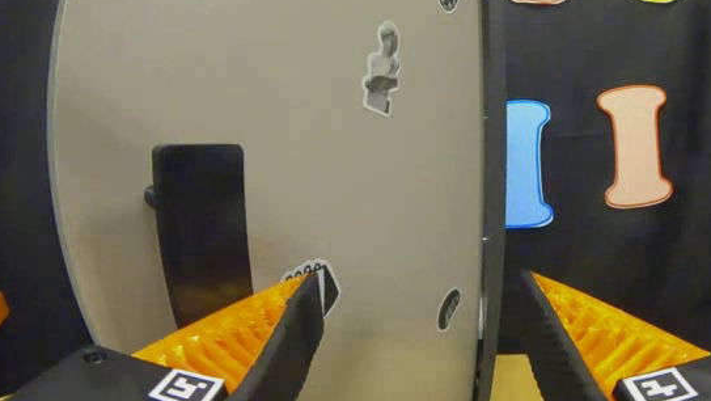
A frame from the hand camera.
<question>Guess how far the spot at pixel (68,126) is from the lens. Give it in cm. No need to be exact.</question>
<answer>about 12cm</answer>
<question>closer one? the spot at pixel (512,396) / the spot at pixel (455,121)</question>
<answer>the spot at pixel (455,121)</answer>
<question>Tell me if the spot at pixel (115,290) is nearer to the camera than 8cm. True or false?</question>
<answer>false</answer>
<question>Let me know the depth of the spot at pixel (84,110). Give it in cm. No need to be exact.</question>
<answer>about 12cm</answer>
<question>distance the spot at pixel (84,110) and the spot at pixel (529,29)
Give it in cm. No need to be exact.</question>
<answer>about 86cm</answer>
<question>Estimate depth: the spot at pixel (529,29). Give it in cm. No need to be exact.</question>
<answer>about 75cm</answer>
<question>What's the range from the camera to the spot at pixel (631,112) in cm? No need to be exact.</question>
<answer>about 71cm</answer>
